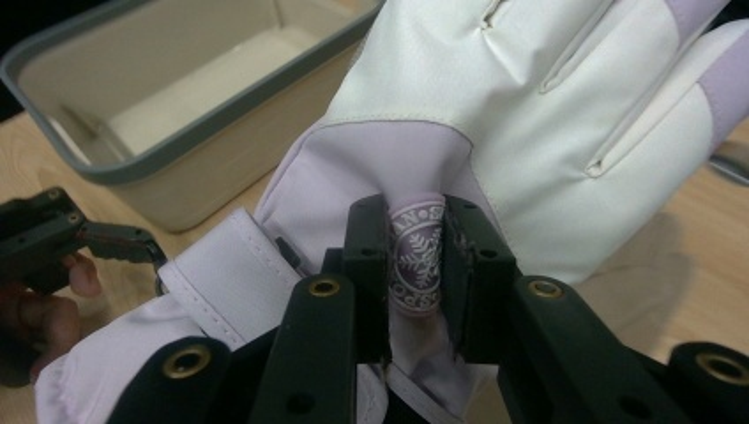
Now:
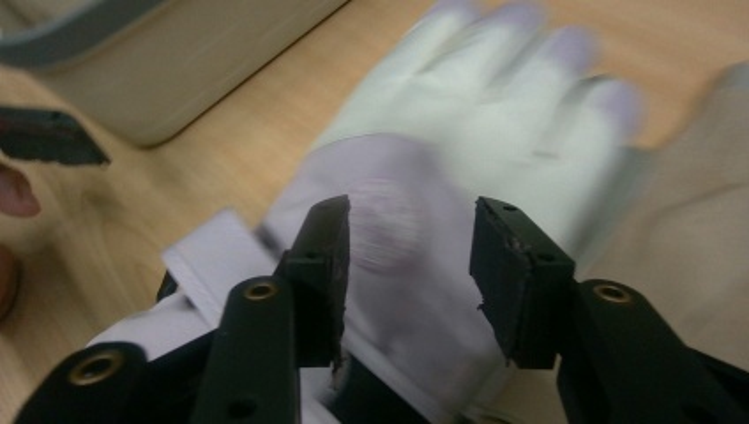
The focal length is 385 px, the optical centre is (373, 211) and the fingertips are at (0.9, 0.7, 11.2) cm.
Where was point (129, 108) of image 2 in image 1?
[171, 207]
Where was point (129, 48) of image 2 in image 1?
[180, 168]
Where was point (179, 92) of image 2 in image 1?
[208, 193]
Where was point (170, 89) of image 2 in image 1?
[202, 191]
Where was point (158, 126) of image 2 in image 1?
[188, 218]
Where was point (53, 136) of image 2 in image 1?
[135, 246]
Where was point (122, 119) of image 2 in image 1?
[164, 215]
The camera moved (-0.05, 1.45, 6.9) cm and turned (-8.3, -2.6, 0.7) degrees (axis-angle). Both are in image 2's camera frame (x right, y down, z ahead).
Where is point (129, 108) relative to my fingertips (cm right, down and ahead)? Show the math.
In image 1: (171, 207)
Lens distortion: small
With the camera's turn undone = (171, 207) rotated by (8.3, 2.6, -0.7) degrees = (190, 154)
Disparity in x = 190 − 129 = 61 px
Pixels from centre = 190 − 373 = -183 px
Depth = (focal length × move right − pixels from centre × move ahead) ÷ disparity = (385 × (-0.05) − (-183) × 6.9) ÷ 61 = (-19.25 − (-1262.7)) ÷ 61 = 1243.45 ÷ 61 = 20.4 cm
Right of the camera ≈ -13.1 cm
Down from the camera ≈ -5.5 cm
Offset = (right, down, depth) − fingertips = (-13.1, -5.5, 20.4) − (0.9, 0.7, 11.2) = (-14.0, -6.2, 9.2) cm
Between the fingers? no
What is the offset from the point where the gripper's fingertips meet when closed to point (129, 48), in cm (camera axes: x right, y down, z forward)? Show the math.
In image 1: (180, 168)
Lens distortion: small
With the camera's turn undone = (180, 168) rotated by (8.3, 2.6, -0.7) degrees = (196, 114)
Disparity in x = 196 − 129 = 67 px
Pixels from centre = 196 − 373 = -177 px
Depth = (focal length × move right − pixels from centre × move ahead) ÷ disparity = (385 × (-0.05) − (-177) × 6.9) ÷ 67 = (-19.25 − (-1221.3)) ÷ 67 = 1202.05 ÷ 67 = 17.9 cm
Right of the camera ≈ -11.5 cm
Down from the camera ≈ -7.7 cm
Offset = (right, down, depth) − fingertips = (-11.5, -7.7, 17.9) − (0.9, 0.7, 11.2) = (-12.4, -8.4, 6.7) cm
Between the fingers? no
